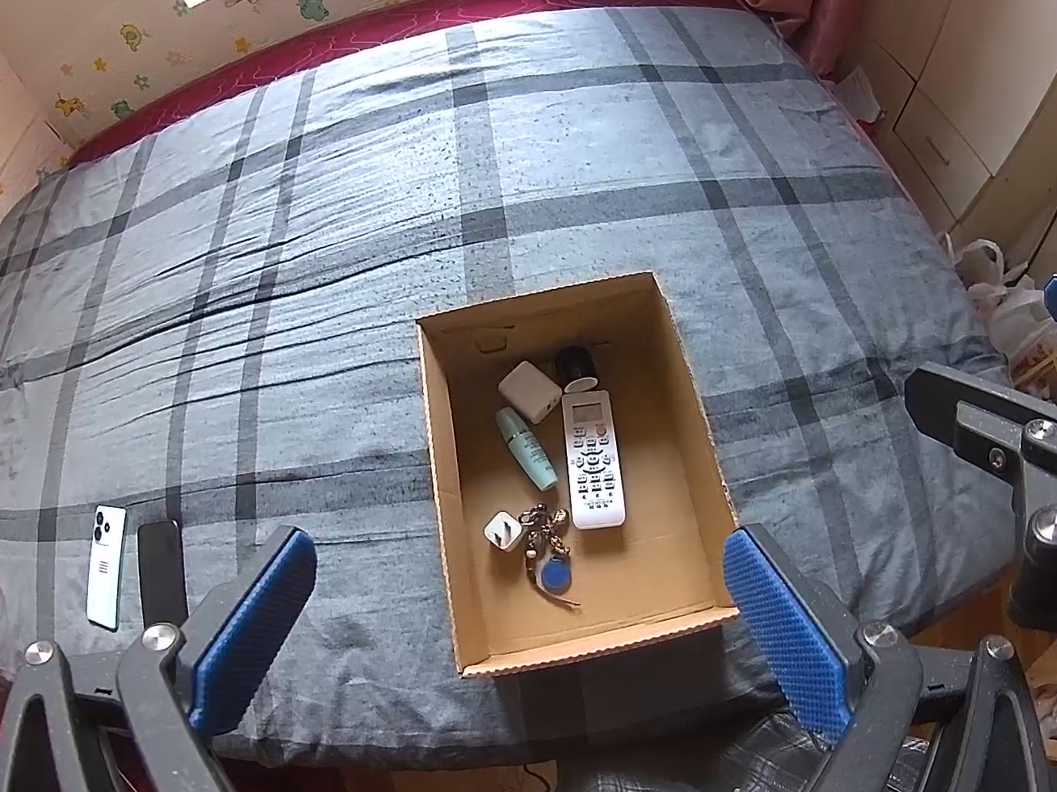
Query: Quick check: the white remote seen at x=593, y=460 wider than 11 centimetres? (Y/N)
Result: N
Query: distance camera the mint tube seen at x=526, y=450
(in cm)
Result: 45.9 centimetres
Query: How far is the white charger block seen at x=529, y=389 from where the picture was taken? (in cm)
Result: 48.4 centimetres
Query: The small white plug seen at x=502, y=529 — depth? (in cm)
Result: 42.5 centimetres
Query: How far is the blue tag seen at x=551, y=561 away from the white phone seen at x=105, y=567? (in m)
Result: 0.578 metres
